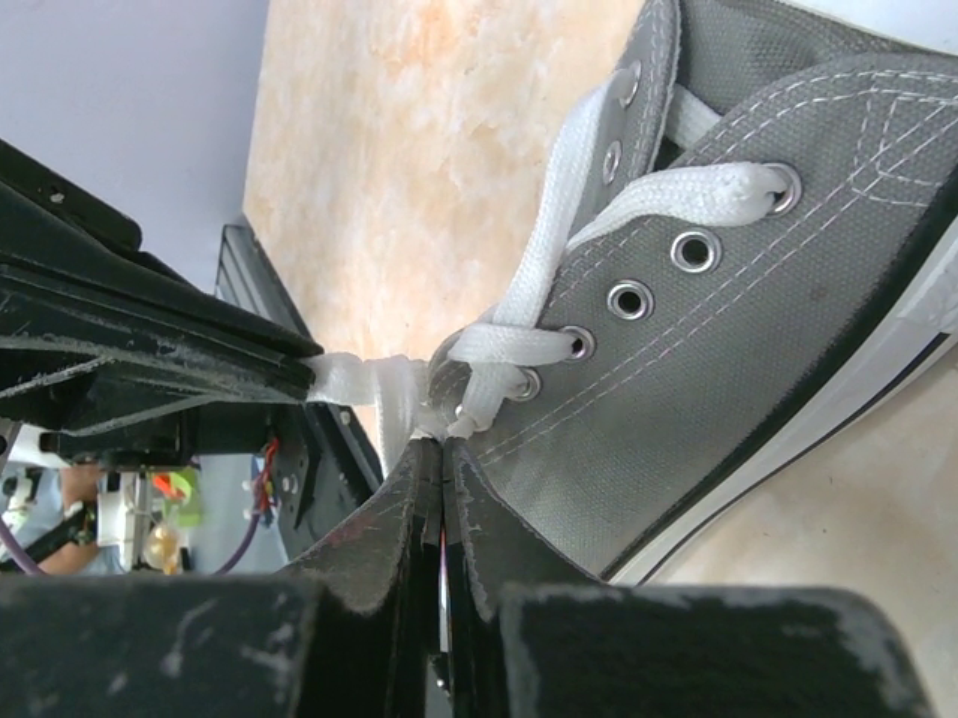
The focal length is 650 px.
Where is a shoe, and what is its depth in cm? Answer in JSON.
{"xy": [821, 163], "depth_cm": 10.5}
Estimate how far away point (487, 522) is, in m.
0.093
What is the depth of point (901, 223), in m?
0.103
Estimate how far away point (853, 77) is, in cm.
9.8
